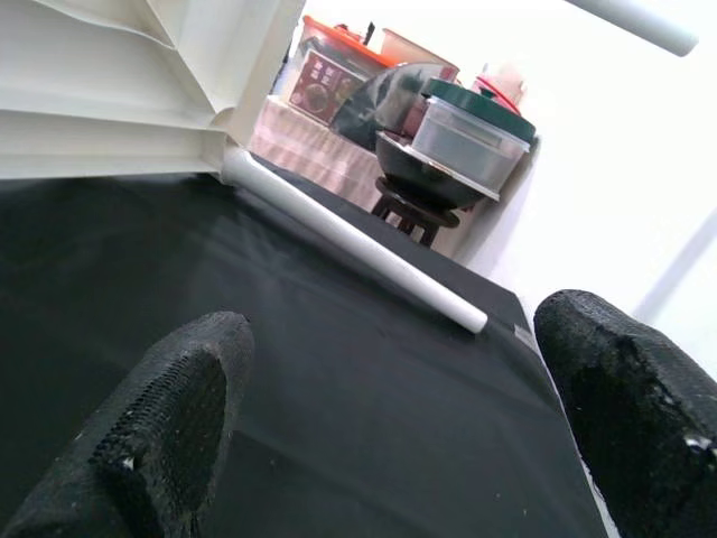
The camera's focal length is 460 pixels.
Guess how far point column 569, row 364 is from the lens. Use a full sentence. The distance between the lens and point column 569, row 364 is 8.6 cm.
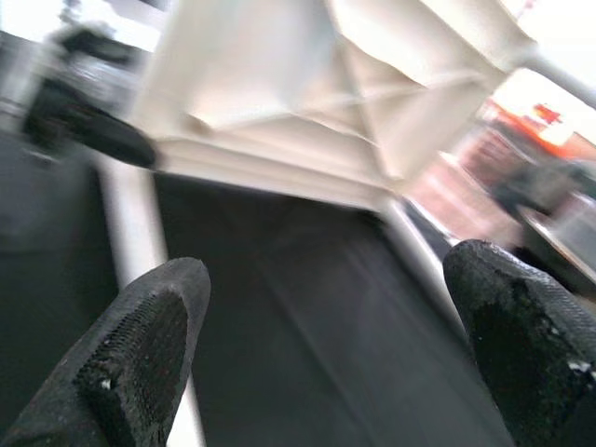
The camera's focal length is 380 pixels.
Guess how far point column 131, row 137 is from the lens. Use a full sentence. The distance between the lens and point column 131, row 137 is 31.9 cm.
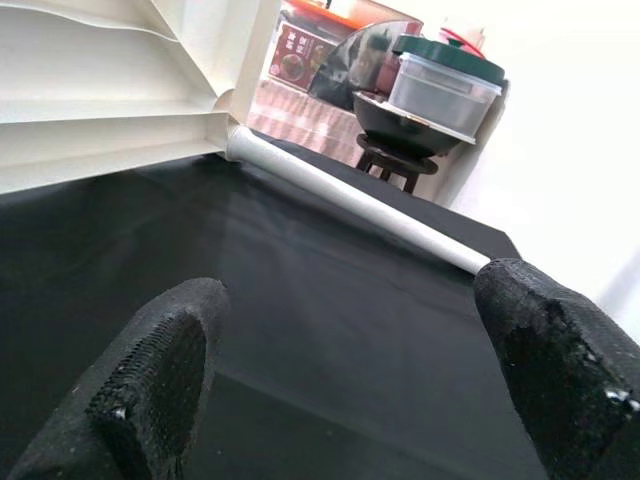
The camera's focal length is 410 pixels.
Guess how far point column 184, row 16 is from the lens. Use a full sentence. The distance between the lens and point column 184, row 16 is 40.6 cm.
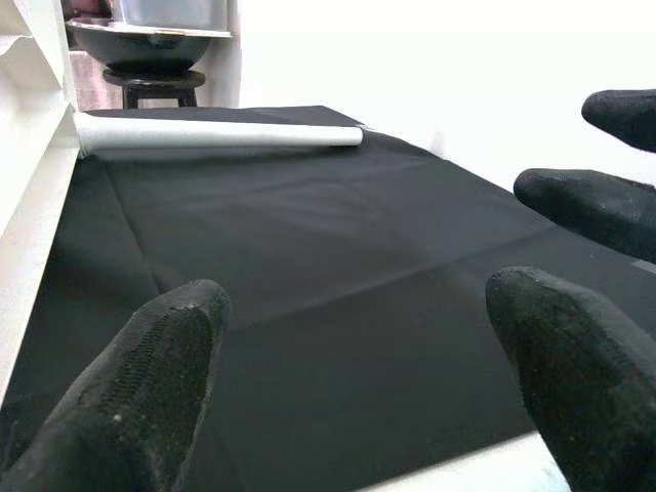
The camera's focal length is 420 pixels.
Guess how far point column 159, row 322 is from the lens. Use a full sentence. The distance between the lens and point column 159, row 322 is 7.4 cm.
